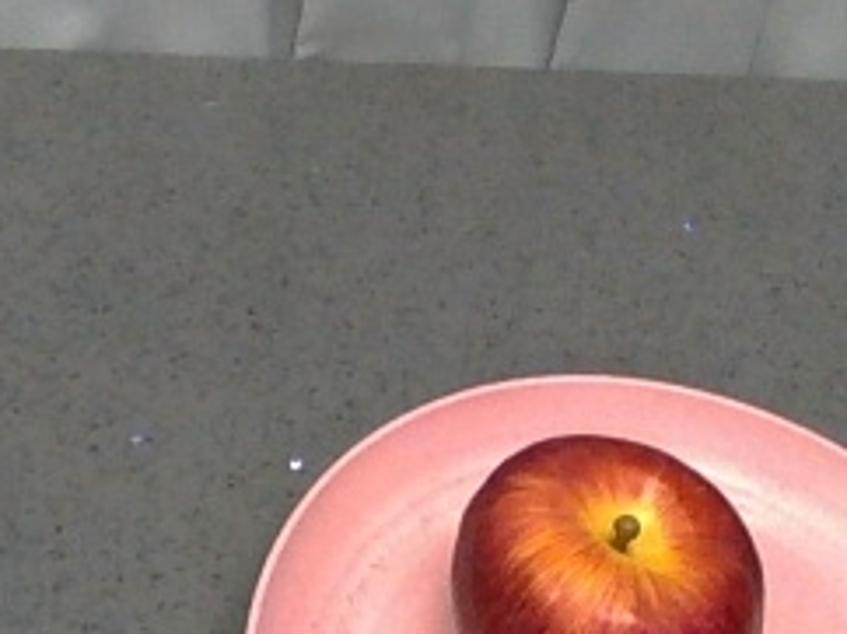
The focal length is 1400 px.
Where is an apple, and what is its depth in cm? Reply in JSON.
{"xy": [603, 562], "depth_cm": 34.5}
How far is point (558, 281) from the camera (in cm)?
55.5
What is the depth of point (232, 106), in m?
0.646
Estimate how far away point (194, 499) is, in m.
0.451
